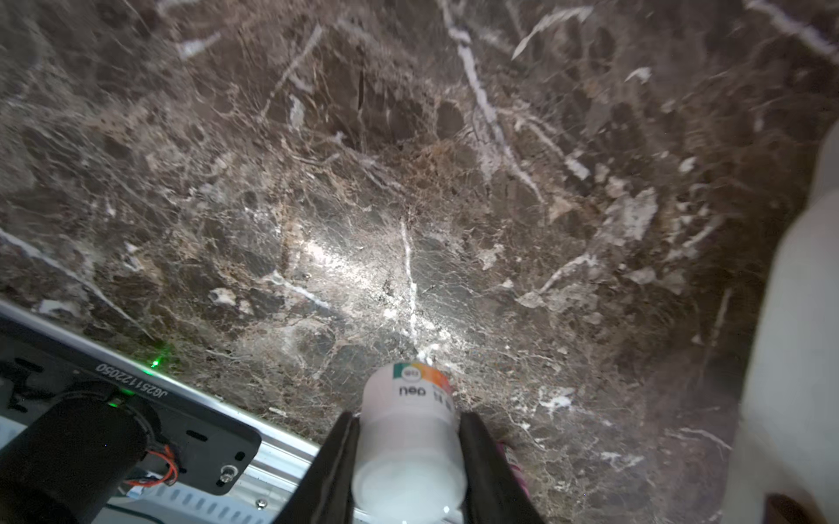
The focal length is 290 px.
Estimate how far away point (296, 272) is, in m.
0.183
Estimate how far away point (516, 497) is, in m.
0.062
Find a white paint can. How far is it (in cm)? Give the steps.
Pixel: (407, 436)
Opposite edges: (357, 443), (459, 443)
Size in pixels = 459 - 357 = 102 px
Actual size: about 2.7 cm
Depth = focal length * actual size / size in pixels = 290 * 2.7 / 102 = 7.7 cm
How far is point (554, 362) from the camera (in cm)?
22.3
